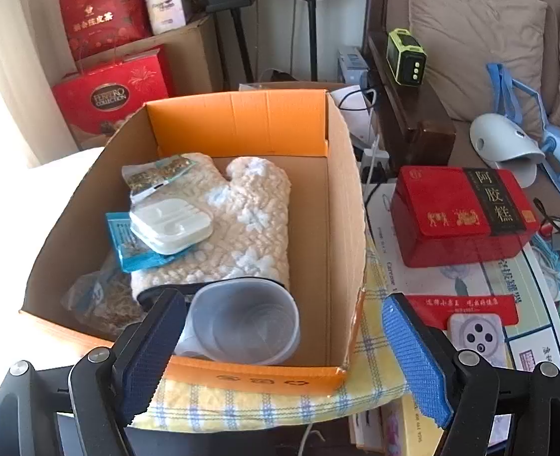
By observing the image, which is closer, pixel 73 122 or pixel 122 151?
pixel 122 151

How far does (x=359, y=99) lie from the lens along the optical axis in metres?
0.767

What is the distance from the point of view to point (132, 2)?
1.779 feet

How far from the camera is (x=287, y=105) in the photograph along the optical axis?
341 millimetres

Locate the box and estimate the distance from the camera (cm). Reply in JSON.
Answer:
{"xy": [241, 371], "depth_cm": 14.5}

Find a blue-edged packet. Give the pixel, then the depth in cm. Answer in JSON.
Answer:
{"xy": [126, 243], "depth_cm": 23.3}

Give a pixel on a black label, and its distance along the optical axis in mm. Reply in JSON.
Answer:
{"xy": [494, 201], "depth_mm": 335}

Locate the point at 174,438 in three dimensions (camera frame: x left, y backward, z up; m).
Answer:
(0.090, -0.205, -0.180)

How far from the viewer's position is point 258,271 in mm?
236

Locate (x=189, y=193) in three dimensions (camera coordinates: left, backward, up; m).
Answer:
(0.090, -0.293, 0.034)

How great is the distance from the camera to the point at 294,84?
78.4 cm

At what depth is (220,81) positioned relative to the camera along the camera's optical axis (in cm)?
90.5

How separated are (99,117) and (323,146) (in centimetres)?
65.2

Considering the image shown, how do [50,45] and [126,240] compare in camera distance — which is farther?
[50,45]

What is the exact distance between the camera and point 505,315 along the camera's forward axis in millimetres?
310

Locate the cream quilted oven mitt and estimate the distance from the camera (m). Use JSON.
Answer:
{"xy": [251, 219], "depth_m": 0.271}

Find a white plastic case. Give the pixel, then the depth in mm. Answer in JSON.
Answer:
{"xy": [169, 227], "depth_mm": 238}

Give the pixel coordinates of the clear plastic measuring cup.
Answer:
(241, 320)

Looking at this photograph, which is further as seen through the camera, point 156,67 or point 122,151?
point 156,67

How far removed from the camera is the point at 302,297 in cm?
26.9

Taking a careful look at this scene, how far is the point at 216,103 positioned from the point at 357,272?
0.265 meters

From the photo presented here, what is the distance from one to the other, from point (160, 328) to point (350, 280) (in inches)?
6.15

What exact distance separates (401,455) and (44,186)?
636 mm
